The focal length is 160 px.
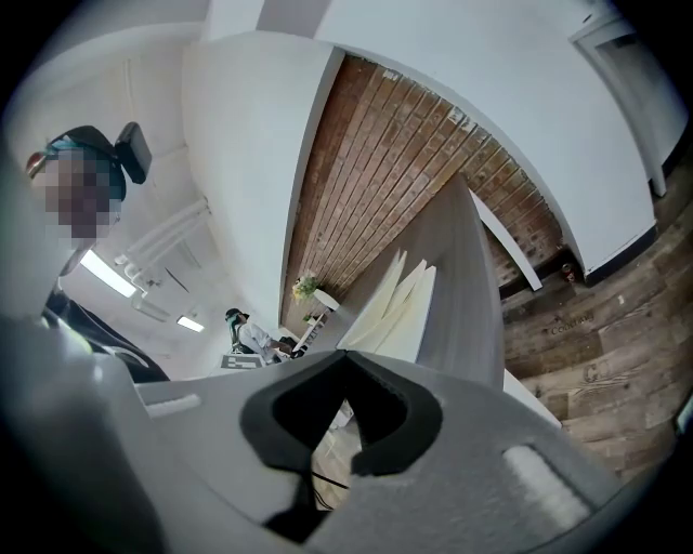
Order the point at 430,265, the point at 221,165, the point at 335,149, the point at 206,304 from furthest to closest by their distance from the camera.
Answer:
the point at 206,304, the point at 221,165, the point at 335,149, the point at 430,265

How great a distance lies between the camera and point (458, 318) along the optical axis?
6.07 inches

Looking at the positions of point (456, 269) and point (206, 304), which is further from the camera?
point (206, 304)

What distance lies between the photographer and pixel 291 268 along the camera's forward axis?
1778 millimetres

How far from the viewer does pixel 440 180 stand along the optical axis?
0.590 meters

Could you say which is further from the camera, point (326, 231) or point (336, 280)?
point (336, 280)

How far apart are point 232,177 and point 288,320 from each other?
3176 mm

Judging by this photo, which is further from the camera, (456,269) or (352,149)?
(352,149)

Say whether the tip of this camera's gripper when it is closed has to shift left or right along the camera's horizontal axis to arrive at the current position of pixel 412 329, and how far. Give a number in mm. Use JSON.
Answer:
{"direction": "right", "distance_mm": 100}

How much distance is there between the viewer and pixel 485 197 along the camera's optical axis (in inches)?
20.77

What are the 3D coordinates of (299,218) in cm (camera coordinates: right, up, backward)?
(-35.0, 40.6, -117.7)

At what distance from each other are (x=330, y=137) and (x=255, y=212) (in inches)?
33.77

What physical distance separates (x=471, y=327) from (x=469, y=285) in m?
0.060

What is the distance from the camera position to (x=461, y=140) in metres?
0.442

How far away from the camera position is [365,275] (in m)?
0.981

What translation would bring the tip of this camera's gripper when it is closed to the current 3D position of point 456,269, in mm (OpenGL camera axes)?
(168, 56, -106)

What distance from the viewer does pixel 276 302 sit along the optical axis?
8.322 feet

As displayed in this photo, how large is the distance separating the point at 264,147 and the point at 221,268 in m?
3.076

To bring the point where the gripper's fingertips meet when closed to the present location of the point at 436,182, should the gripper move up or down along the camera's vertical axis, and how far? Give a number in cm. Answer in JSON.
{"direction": "up", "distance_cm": 43.8}

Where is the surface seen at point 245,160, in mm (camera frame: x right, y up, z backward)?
(-664, 735, -861)

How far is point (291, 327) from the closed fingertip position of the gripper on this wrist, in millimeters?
4277

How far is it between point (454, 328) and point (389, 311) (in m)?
0.156

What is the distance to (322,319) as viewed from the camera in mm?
2154

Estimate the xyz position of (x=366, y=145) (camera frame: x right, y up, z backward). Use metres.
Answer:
(0.094, 0.576, -0.638)

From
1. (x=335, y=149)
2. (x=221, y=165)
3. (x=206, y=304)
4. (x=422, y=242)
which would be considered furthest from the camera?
(x=206, y=304)

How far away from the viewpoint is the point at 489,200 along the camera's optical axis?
1.724ft

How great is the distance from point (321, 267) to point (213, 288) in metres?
3.104
